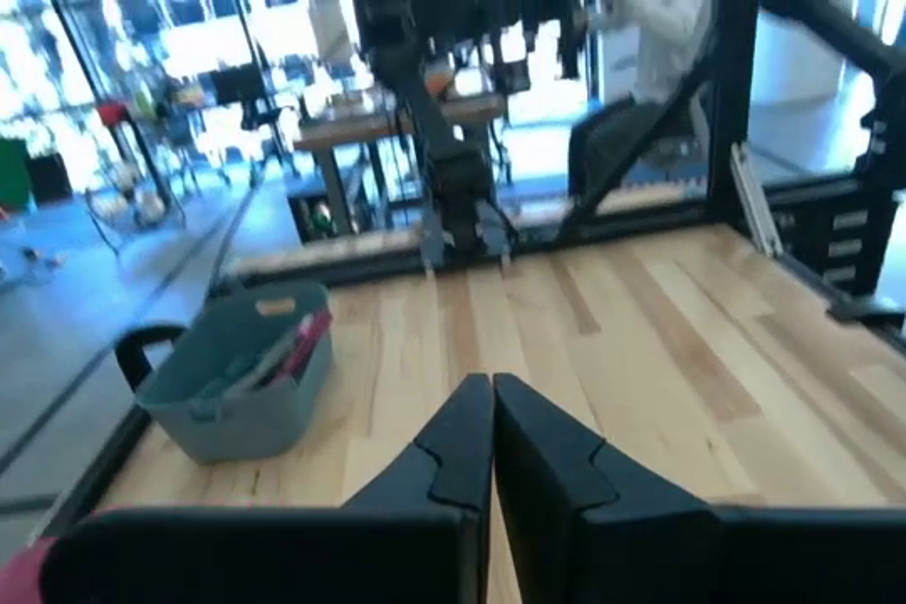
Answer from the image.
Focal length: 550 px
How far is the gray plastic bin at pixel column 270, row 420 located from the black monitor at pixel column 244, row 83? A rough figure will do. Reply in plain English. It comes to 3883mm.
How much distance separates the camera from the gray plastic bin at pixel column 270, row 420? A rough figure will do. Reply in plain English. Somewhere near 470mm.
